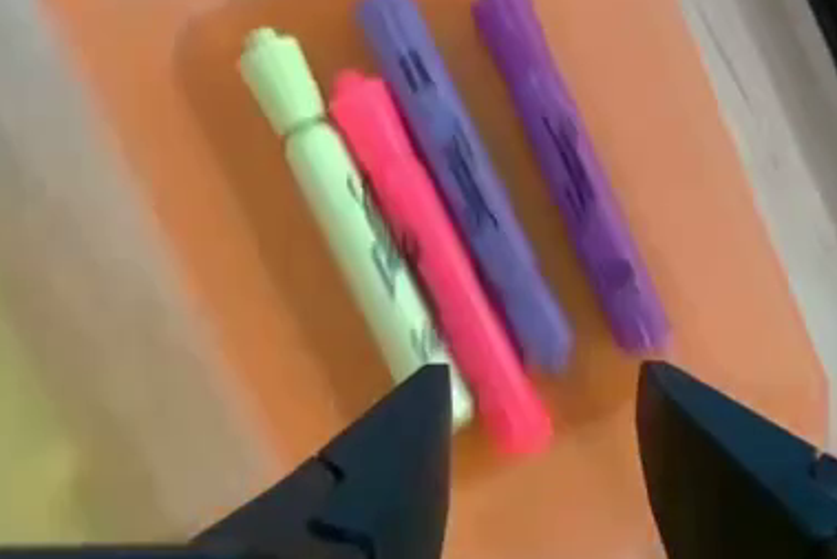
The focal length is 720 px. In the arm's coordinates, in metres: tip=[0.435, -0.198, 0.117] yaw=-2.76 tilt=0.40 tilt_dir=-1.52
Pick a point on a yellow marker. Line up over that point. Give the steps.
Yellow marker: pixel (343, 233)
Spot straight below the gripper: (471, 342)
Offset right in the image ≈ -0.035 m
Offset up in the image ≈ 0.030 m
Image right, in the arm's axes = (cos(yaw), sin(yaw)) = (cos(-2.76), sin(-2.76)) = (-0.928, -0.372)
Image up, in the arm's axes = (-sin(yaw), cos(yaw)) = (0.372, -0.928)
Move = offset right · image right + offset up · image up = -0.035 · (-0.928, -0.372) + 0.030 · (0.372, -0.928) = (0.044, -0.015) m
New position = tip + move = (0.435, -0.198) + (0.044, -0.015) = (0.479, -0.213) m
Distance to move = √(0.044² + (-0.015)²) = 0.046 m
Lined up before moving (within 0.02 m)? 0.046 ≥ 0.02, so no
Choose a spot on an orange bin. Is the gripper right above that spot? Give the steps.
Orange bin: pixel (162, 69)
Spot straight below the gripper: (471, 342)
Offset right in the image ≈ -0.088 m
Offset up in the image ≈ 0.078 m
Image right, in the arm's axes = (cos(yaw), sin(yaw)) = (cos(-2.76), sin(-2.76)) = (-0.928, -0.372)
Image up, in the arm's axes = (-sin(yaw), cos(yaw)) = (0.372, -0.928)
Move = offset right · image right + offset up · image up = -0.088 · (-0.928, -0.372) + 0.078 · (0.372, -0.928) = (0.111, -0.040) m
New position = tip + move = (0.435, -0.198) + (0.111, -0.040) = (0.546, -0.238) m
Distance to move = √(0.111² + (-0.040)²) = 0.118 m
Lined up (within 0.02 m)? 0.118 ≥ 0.02, so no
